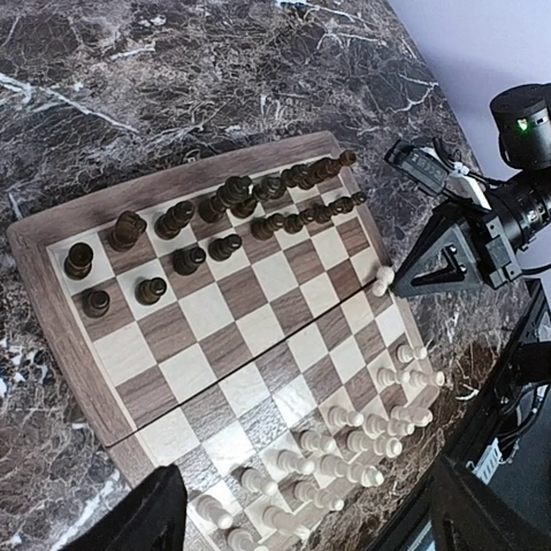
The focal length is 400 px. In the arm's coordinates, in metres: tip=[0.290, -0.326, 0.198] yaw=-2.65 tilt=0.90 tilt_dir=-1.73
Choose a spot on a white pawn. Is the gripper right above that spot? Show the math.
White pawn: at (208, 507)
Where the gripper would land: (148, 421)
Error right in the image ≈ 0.036 m
Error up in the image ≈ -0.058 m
Image right, in the arm's axes = (cos(yaw), sin(yaw)) = (cos(-2.65), sin(-2.65)) = (-0.882, -0.472)
Image up, in the arm's axes = (-sin(yaw), cos(yaw)) = (0.472, -0.882)
Move = error right * image right + error up * image up = 0.036 * (-0.882, -0.472) + (-0.058) * (0.472, -0.882) = (-0.059, 0.034) m
New position = tip + move = (0.290, -0.326) + (-0.059, 0.034) = (0.231, -0.292) m
Distance to move = sqrt((-0.059)^2 + 0.034^2) = 0.068 m
Lined up (within 0.02 m)? 0.068 >= 0.02, so no
